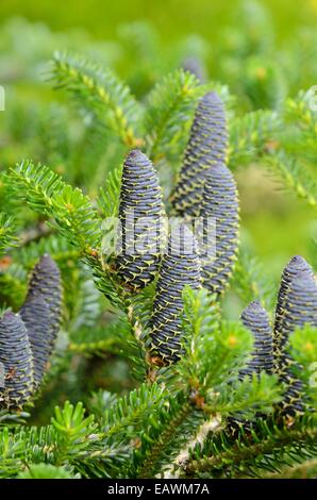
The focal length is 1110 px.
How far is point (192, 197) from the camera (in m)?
0.545
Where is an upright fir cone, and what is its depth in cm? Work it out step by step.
Location: (139, 221)
Opposite edges: (138, 288), (140, 152)
Apparent size = sqrt((140 - 138)^2 + (288 - 152)^2) = 136 px
Real size: about 5.8 cm
Depth = focal length * real size / apparent size = 1110 * 5.8 / 136 = 47.3 cm
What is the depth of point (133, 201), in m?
0.472
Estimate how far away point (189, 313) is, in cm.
43.5
